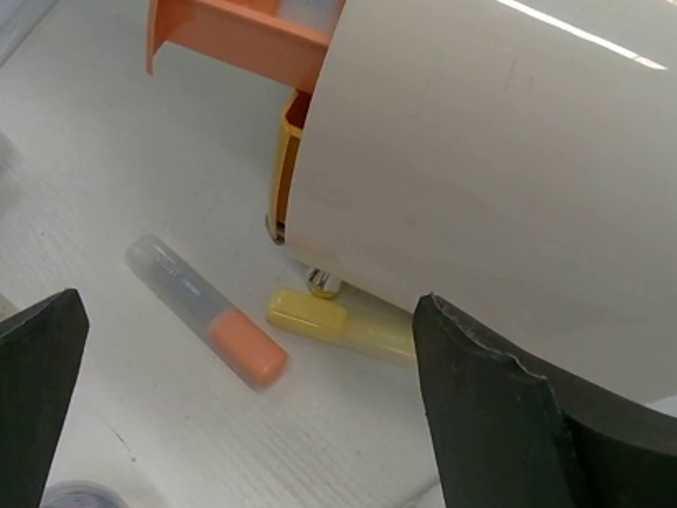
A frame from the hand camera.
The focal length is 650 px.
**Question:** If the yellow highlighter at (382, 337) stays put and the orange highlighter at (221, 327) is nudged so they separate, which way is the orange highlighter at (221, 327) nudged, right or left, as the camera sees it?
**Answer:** Left.

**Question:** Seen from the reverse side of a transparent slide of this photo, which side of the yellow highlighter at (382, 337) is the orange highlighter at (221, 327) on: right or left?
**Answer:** Right.

